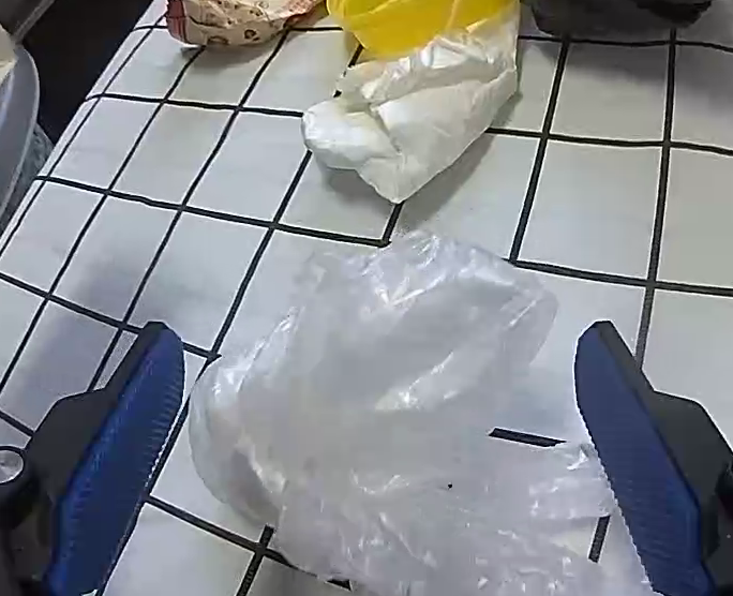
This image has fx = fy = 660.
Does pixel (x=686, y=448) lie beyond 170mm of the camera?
No

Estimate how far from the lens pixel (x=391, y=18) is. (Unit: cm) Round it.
20cm

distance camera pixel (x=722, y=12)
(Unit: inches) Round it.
8in

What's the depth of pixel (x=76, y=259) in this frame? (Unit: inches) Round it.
9in

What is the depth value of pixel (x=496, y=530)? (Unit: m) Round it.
0.14m

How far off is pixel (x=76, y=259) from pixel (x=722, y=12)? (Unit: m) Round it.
0.26m

